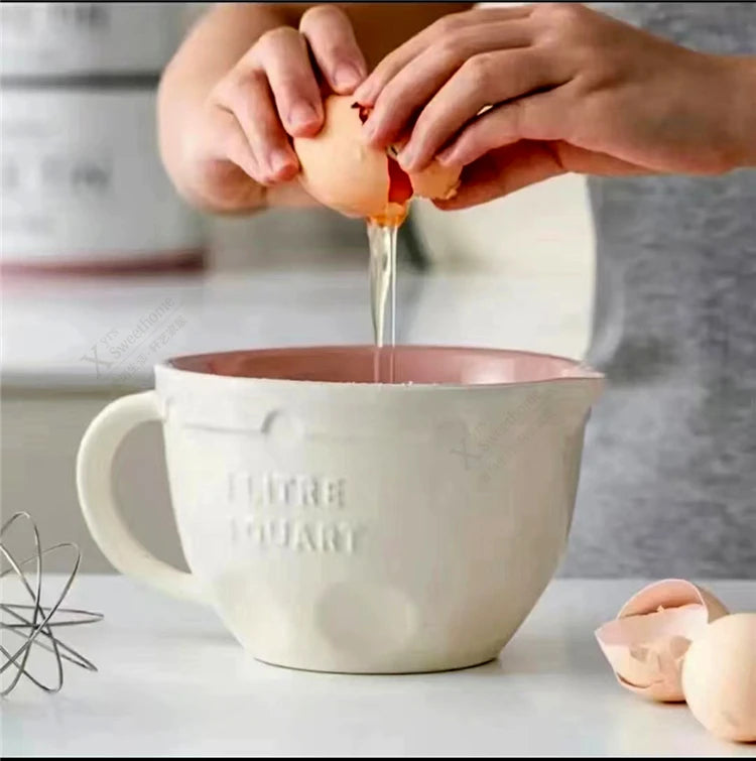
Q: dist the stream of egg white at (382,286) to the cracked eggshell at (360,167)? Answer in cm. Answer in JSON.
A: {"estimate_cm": 8.4}
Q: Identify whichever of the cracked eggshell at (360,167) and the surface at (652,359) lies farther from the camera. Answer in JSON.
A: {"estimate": "surface at (652,359)"}
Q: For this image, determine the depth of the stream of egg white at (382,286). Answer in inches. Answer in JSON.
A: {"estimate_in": 35.3}
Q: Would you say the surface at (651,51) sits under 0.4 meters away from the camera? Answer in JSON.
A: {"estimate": false}
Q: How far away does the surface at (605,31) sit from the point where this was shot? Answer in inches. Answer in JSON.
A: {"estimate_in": 34.9}
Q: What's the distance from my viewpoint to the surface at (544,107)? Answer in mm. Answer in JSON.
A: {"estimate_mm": 861}
